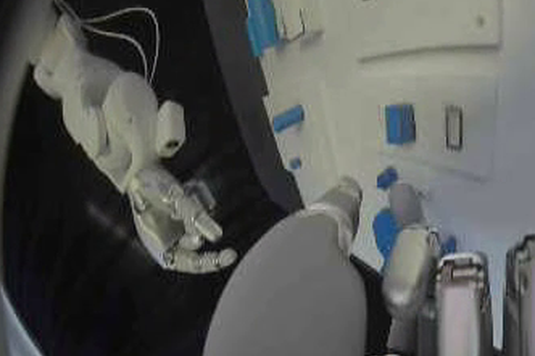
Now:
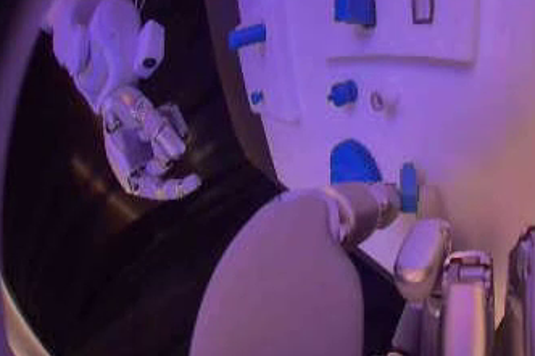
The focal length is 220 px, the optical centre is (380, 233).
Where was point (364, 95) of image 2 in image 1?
[404, 184]
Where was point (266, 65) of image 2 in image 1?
[304, 139]
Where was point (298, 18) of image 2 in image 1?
[338, 111]
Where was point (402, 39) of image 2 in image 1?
[437, 154]
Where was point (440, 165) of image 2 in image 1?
[465, 238]
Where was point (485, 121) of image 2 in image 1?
[498, 215]
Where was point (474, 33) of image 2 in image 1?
[492, 158]
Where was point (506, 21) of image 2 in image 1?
[515, 151]
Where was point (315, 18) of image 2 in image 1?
[356, 116]
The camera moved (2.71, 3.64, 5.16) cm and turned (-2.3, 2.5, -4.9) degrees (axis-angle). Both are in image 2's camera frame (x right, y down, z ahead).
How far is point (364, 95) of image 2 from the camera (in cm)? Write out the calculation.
In image 1: (404, 184)
Lens distortion: too large to triangulate
Depth by eye: about 14.2 cm
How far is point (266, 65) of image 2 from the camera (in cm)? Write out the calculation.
In image 1: (304, 139)
Lens distortion: too large to triangulate
Depth by eye: about 19.9 cm
